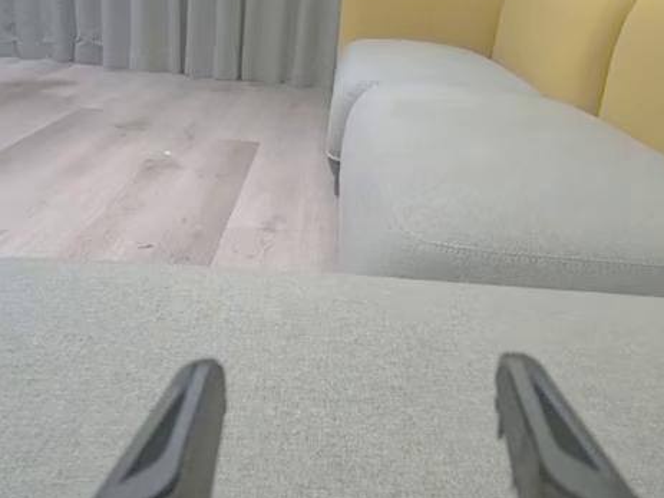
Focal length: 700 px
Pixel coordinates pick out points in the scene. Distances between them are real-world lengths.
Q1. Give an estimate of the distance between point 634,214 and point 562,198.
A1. Somewhere around 8.5 centimetres.

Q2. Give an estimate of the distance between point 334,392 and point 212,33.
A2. Somewhere around 380.1 centimetres.

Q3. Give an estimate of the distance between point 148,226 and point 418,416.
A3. Somewhere around 142.3 centimetres.

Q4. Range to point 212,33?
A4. Estimated at 390.1 centimetres.

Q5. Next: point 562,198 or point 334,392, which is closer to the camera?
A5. The nearer one is point 334,392.

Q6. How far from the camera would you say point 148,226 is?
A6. Roughly 167.9 centimetres.

